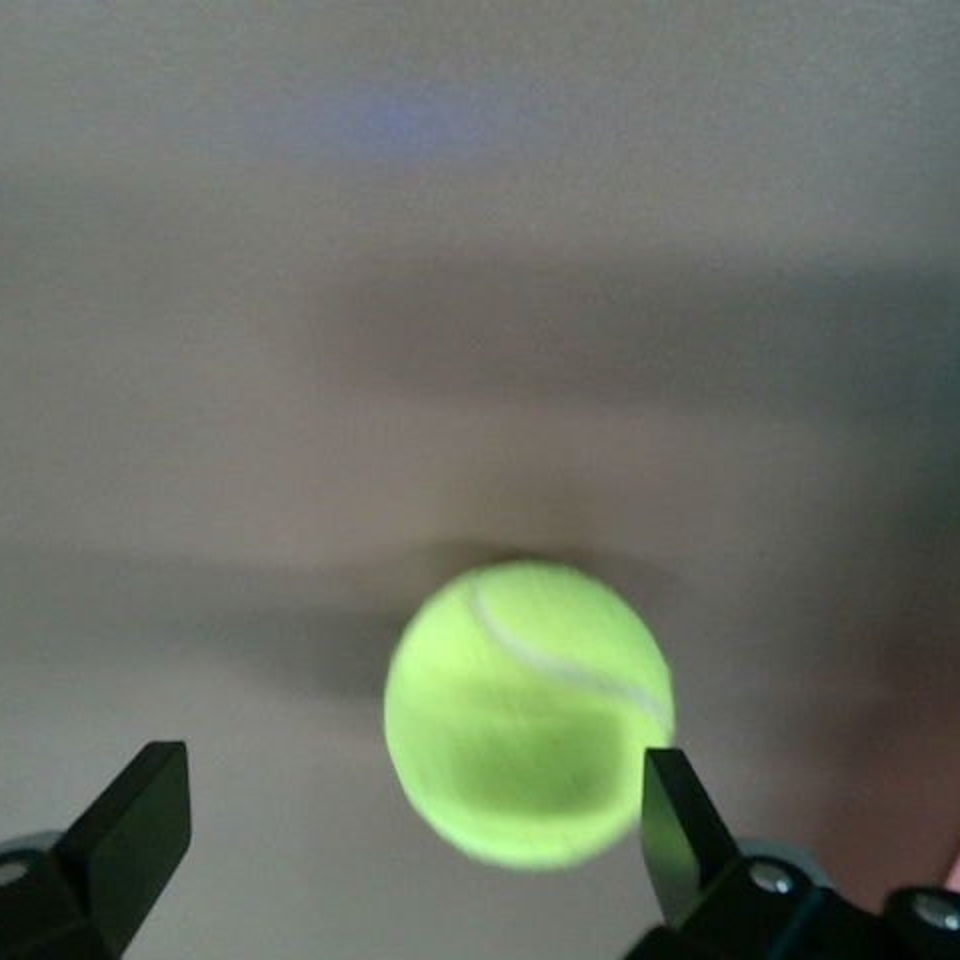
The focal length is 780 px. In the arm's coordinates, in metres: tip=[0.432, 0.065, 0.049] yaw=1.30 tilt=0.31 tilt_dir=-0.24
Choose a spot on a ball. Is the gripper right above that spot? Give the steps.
Ball: at (529, 715)
Where the gripper would land: (423, 741)
Gap right in the image ≈ 0.023 m
Gap up in the image ≈ 0.008 m
Image right, in the arm's axes = (cos(yaw), sin(yaw)) = (cos(1.30), sin(1.30)) = (0.267, 0.964)
Image up, in the arm's axes = (-sin(yaw), cos(yaw)) = (-0.964, 0.267)
Move = gap right × image right + gap up × image up = 0.023 × (0.267, 0.964) + 0.008 × (-0.964, 0.267) = (-0.002, 0.024) m
Goal = tip + move = (0.432, 0.065) + (-0.002, 0.024) = (0.430, 0.089) m
Length of the move = √((-0.002)² + 0.024²) = 0.024 m
Lined up (within 0.02 m)? 0.024 ≥ 0.02, so no
